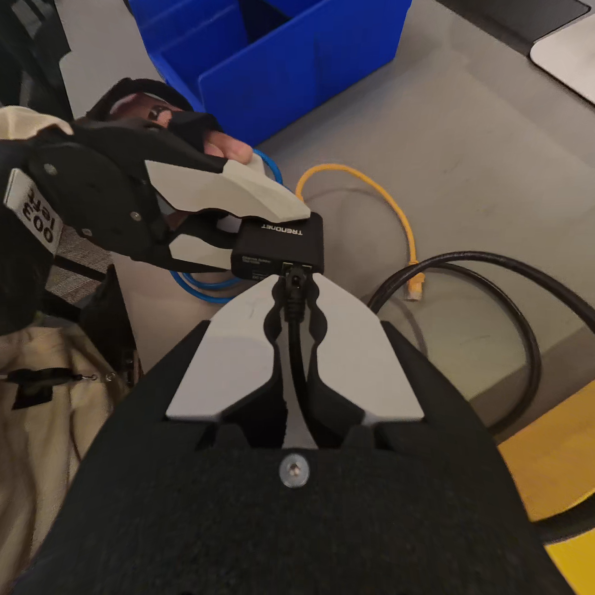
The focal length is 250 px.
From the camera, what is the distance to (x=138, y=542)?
0.132 feet

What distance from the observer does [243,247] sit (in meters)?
0.137

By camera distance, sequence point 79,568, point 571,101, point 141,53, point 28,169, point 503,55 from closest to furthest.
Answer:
point 79,568 → point 28,169 → point 571,101 → point 503,55 → point 141,53

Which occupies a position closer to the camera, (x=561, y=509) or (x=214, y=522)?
(x=214, y=522)

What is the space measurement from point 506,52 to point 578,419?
43.6 cm

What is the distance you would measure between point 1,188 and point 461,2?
1.938ft

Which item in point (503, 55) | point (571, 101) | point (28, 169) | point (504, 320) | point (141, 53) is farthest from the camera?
point (141, 53)

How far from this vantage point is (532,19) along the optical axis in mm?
333

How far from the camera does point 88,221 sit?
15.7cm

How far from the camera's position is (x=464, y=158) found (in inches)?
11.13

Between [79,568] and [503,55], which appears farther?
[503,55]

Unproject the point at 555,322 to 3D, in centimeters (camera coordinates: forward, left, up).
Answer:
(21.7, -22.4, -2.1)

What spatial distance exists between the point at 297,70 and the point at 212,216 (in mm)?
233

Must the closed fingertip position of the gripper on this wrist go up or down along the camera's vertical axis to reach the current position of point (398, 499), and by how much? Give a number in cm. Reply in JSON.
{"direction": "down", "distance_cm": 4.7}

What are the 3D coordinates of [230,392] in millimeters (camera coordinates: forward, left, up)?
(68, 18, -26)

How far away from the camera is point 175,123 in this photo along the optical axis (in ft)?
0.433

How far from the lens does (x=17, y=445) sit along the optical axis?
24.6 centimetres

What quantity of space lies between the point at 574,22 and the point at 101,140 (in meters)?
0.569

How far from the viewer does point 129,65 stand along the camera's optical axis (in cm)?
44.8

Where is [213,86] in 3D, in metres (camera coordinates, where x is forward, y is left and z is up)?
(0.246, 0.083, 0.208)

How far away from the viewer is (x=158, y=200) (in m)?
0.163

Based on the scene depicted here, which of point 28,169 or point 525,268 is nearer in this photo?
point 28,169

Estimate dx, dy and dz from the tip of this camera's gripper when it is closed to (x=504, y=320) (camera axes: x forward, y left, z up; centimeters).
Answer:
(8.0, -18.6, -3.1)

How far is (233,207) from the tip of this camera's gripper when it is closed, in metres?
0.056

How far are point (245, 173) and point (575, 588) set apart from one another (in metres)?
0.335

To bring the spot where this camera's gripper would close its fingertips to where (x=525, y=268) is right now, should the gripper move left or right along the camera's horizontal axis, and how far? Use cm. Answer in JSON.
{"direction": "right", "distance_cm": 20.5}

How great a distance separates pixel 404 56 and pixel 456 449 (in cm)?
48.5
